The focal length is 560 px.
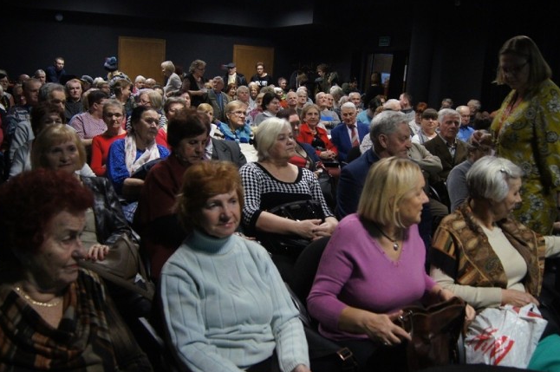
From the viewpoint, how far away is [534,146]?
9.45 ft

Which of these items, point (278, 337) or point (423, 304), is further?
point (423, 304)

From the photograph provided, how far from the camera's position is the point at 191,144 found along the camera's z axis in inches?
116

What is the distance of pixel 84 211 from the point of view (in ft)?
5.19

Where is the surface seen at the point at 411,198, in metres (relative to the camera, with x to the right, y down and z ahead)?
(0.51, 0.05, 2.15)

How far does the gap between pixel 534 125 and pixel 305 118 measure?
356 centimetres

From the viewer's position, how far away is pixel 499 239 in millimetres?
2445

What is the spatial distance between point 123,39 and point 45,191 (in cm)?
1545

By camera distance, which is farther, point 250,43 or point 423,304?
point 250,43

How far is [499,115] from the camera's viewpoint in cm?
308

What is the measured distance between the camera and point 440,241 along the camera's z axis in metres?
2.38

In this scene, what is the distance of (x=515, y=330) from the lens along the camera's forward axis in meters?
2.05

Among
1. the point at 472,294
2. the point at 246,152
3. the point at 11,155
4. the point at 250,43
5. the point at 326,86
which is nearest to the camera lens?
the point at 472,294

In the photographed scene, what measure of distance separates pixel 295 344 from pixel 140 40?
15531mm

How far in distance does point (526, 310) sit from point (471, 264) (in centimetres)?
29

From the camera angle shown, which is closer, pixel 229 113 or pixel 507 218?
pixel 507 218

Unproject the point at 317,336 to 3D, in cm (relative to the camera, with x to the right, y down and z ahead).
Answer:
(14, 54, 200)

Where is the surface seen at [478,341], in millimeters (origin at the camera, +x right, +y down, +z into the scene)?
(746, 584, 2072)

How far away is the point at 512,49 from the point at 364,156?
0.98 metres

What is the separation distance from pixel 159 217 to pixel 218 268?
2.94ft

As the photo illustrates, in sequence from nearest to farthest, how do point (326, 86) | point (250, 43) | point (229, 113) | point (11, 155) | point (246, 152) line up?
point (11, 155), point (246, 152), point (229, 113), point (326, 86), point (250, 43)

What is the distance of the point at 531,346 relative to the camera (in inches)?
82.0

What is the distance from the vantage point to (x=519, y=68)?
2846mm
